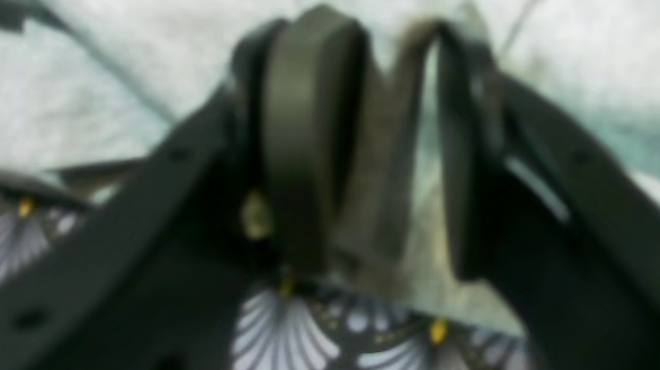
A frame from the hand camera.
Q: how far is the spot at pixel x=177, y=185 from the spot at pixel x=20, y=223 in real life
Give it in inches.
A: 4.3in
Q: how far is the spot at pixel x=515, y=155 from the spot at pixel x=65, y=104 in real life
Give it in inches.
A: 4.6in
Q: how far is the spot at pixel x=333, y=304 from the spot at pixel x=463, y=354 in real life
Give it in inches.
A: 1.3in
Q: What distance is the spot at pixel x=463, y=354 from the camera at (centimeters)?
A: 14.4cm
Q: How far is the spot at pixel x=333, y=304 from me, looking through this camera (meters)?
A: 0.152m
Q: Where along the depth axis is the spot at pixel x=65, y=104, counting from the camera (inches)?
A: 6.1in
